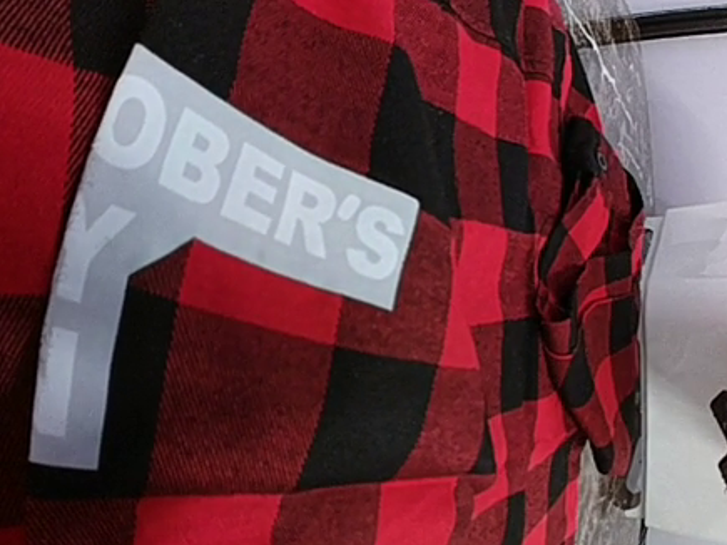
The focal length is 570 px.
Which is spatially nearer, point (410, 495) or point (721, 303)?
point (410, 495)

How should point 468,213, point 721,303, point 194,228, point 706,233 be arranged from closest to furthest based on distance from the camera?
1. point 194,228
2. point 468,213
3. point 721,303
4. point 706,233

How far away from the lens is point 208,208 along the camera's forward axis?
0.105 metres

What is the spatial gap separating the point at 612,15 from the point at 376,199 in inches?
19.63

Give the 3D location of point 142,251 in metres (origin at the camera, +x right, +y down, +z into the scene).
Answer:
(-0.038, -0.004, 0.094)

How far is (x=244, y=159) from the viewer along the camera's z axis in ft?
0.363

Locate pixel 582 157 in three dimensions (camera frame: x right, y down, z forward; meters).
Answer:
(0.123, -0.065, 0.304)

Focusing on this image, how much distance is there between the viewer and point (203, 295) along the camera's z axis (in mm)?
104

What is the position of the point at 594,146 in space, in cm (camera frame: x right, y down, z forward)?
(13.4, -7.4, 31.1)

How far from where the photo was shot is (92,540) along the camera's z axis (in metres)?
0.085

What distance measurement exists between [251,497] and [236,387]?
0.027 m

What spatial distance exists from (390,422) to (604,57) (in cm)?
43.3

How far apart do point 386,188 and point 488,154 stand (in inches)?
4.34

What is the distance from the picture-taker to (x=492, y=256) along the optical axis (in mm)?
227

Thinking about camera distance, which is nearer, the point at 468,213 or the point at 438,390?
the point at 438,390

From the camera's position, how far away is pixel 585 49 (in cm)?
39.2

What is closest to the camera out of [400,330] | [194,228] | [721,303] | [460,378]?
[194,228]

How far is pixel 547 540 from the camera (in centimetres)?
30.7

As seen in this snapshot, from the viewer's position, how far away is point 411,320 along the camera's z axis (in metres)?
0.140

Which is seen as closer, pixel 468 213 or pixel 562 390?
pixel 468 213

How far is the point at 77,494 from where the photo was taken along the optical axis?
8.3 cm

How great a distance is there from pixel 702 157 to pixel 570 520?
0.588 m

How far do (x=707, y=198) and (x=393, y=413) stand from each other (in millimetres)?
741
